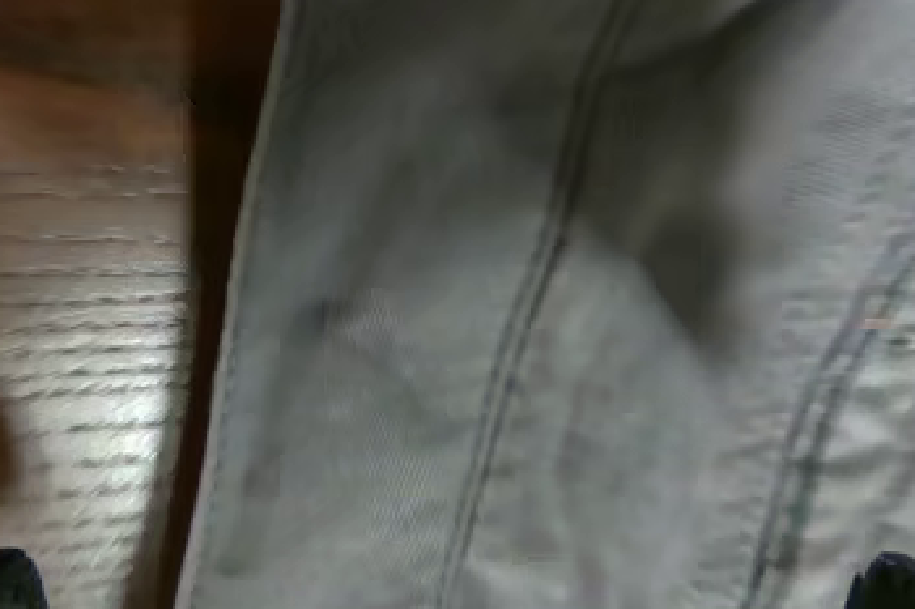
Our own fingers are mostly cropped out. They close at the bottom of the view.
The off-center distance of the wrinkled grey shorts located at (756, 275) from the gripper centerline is 2.0 inches right.
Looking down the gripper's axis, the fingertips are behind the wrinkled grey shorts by 2.2 inches.
